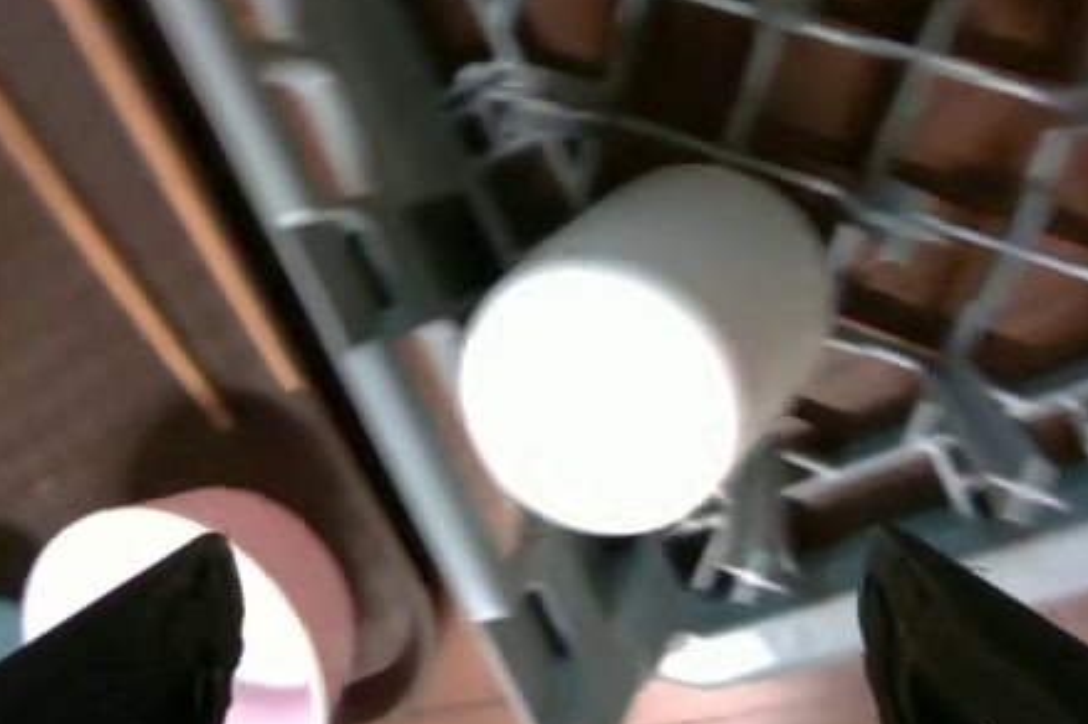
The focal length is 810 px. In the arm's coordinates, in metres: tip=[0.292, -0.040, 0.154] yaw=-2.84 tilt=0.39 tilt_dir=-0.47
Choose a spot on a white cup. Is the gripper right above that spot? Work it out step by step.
White cup: pixel (645, 338)
Where the gripper would land: (626, 445)
Error right in the image ≈ 0.003 m
Error up in the image ≈ 0.021 m
Image right, in the arm's axes = (cos(yaw), sin(yaw)) = (cos(-2.84), sin(-2.84)) = (-0.955, -0.297)
Image up, in the arm's axes = (-sin(yaw), cos(yaw)) = (0.297, -0.955)
Move = error right × image right + error up × image up = 0.003 × (-0.955, -0.297) + 0.021 × (0.297, -0.955) = (0.003, -0.021) m
Target = tip + move = (0.292, -0.040) + (0.003, -0.021) = (0.295, -0.061) m
Length of the move = √(0.003² + (-0.021)²) = 0.021 m
Lined up (within 0.02 m)? 0.021 ≥ 0.02, so no
